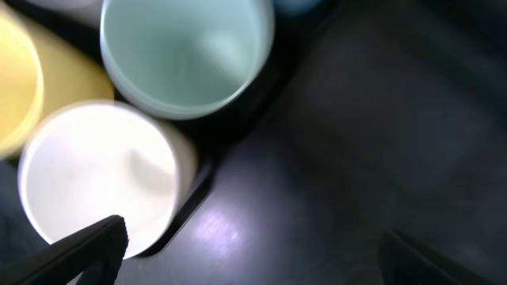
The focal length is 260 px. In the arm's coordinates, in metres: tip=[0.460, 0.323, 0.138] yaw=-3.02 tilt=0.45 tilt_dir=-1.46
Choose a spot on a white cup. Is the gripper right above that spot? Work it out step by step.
White cup: pixel (76, 187)
Where the gripper would land: (253, 182)
Gap right in the image ≈ -0.091 m
Gap up in the image ≈ 0.009 m
Image right, in the arm's axes = (cos(yaw), sin(yaw)) = (cos(-3.02), sin(-3.02)) = (-0.993, -0.121)
Image up, in the arm's axes = (-sin(yaw), cos(yaw)) = (0.121, -0.993)
Move = gap right × image right + gap up × image up = -0.091 × (-0.993, -0.121) + 0.009 × (0.121, -0.993) = (0.091, 0.002) m
Target = tip + move = (0.460, 0.323) + (0.091, 0.002) = (0.551, 0.325) m
Distance to move = √(0.091² + 0.002²) = 0.091 m
Lined up (within 0.02 m)? 0.091 ≥ 0.02, so no
